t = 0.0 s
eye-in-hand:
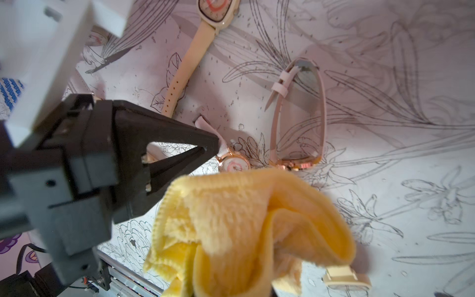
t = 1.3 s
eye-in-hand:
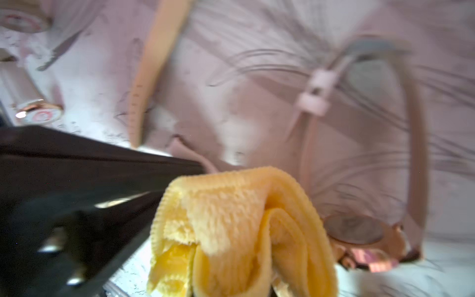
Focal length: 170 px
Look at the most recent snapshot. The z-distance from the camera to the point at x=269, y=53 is 3.0 inches.
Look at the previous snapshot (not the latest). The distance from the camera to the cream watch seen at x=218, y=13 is 5.2 inches.
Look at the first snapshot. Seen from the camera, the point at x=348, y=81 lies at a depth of 4.6 inches.
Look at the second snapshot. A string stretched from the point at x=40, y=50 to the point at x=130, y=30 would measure 5.1 inches.
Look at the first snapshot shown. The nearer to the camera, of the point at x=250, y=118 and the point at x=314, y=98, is the point at x=314, y=98.
